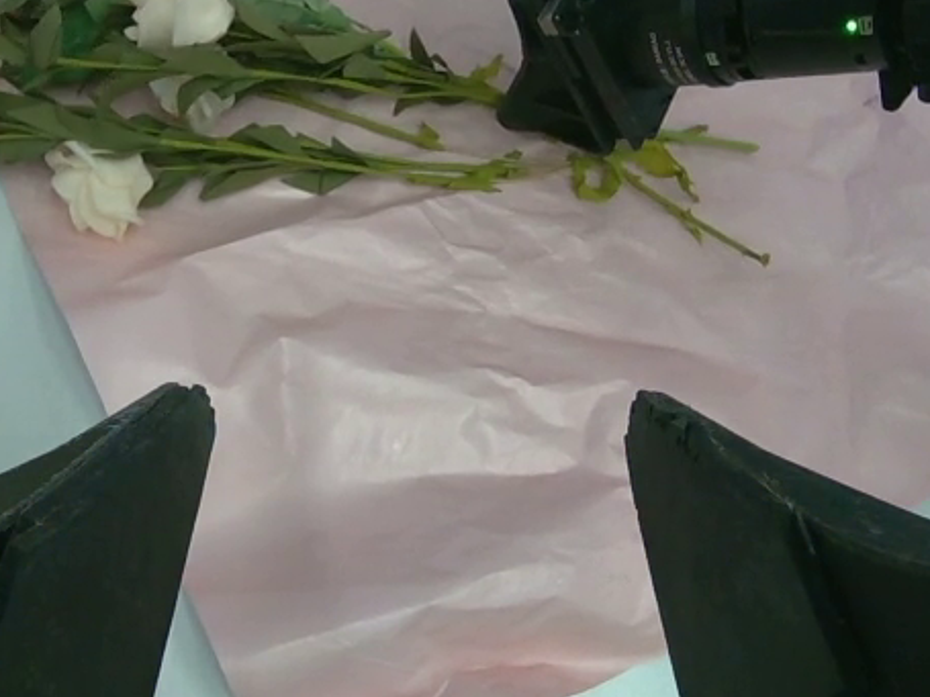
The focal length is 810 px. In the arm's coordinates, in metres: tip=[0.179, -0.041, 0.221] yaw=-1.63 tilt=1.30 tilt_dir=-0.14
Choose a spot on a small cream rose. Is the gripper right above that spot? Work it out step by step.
Small cream rose: pixel (101, 191)
Going straight down, the gripper lands at: (280, 541)
Offset right in the image ≈ -0.087 m
Offset up in the image ≈ 0.140 m
Image right, in the arm's axes = (cos(yaw), sin(yaw)) = (cos(-1.63), sin(-1.63)) = (-0.059, -0.998)
Image up, in the arm's axes = (-sin(yaw), cos(yaw)) = (0.998, -0.059)
Move = offset right · image right + offset up · image up = -0.087 · (-0.059, -0.998) + 0.140 · (0.998, -0.059) = (0.145, 0.079) m
Goal = tip + move = (0.179, -0.041) + (0.145, 0.079) = (0.324, 0.038) m
Length of the move = √(0.145² + 0.079²) = 0.165 m
Lined up (within 0.02 m)? 0.165 ≥ 0.02, so no
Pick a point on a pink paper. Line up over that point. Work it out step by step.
Pink paper: pixel (424, 364)
Going straight down, the gripper lands at: (280, 541)
Offset right in the image ≈ 0.061 m
Offset up in the image ≈ 0.082 m
Image right, in the arm's axes = (cos(yaw), sin(yaw)) = (cos(-1.63), sin(-1.63)) = (-0.059, -0.998)
Image up, in the arm's axes = (-sin(yaw), cos(yaw)) = (0.998, -0.059)
Move = offset right · image right + offset up · image up = 0.061 · (-0.059, -0.998) + 0.082 · (0.998, -0.059) = (0.078, -0.066) m
Goal = tip + move = (0.179, -0.041) + (0.078, -0.066) = (0.257, -0.107) m
Length of the move = √(0.078² + (-0.066)²) = 0.102 m
Lined up before moving (within 0.02 m)? 0.102 ≥ 0.02, so no
